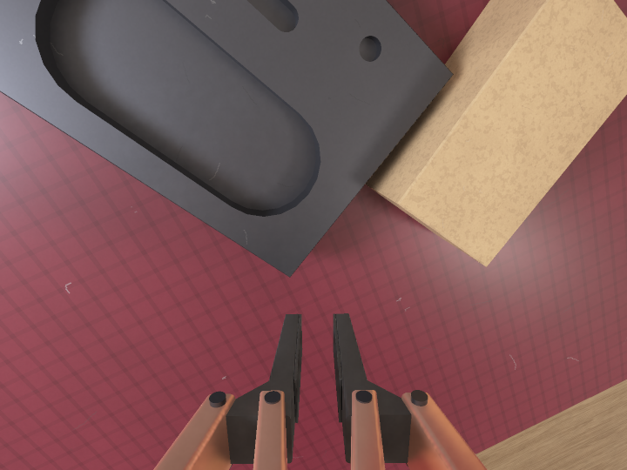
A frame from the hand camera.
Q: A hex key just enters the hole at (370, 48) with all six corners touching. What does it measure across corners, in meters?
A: 0.01
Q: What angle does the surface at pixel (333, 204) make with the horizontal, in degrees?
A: 0
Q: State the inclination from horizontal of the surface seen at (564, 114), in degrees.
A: 0
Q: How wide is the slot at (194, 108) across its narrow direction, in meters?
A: 0.05
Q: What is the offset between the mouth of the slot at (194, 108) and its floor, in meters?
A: 0.01
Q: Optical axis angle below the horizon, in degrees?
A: 68
